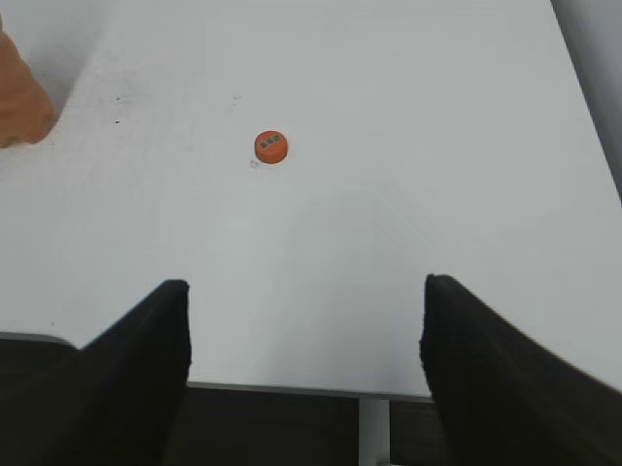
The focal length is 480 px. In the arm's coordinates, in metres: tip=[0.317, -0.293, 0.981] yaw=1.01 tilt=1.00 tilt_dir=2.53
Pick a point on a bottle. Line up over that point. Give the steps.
Bottle: pixel (26, 109)
Going straight down, the gripper lands at: (280, 439)
Gap right in the picture ≈ -0.211 m
Gap up in the picture ≈ 0.246 m
Picture right, in the arm's axes = (cos(yaw), sin(yaw)) = (cos(1.01), sin(1.01)) = (0.532, 0.847)
Picture up, in the arm's axes = (-sin(yaw), cos(yaw)) = (-0.847, 0.532)
Move = gap right × picture right + gap up × picture up = -0.211 × (0.532, 0.847) + 0.246 × (-0.847, 0.532) = (-0.321, -0.048) m
Goal = tip + move = (0.317, -0.293) + (-0.321, -0.048) = (-0.004, -0.341) m
Length of the move = √((-0.321)² + (-0.048)²) = 0.325 m
Lined up before moving (within 0.02 m)? 0.325 ≥ 0.02, so no
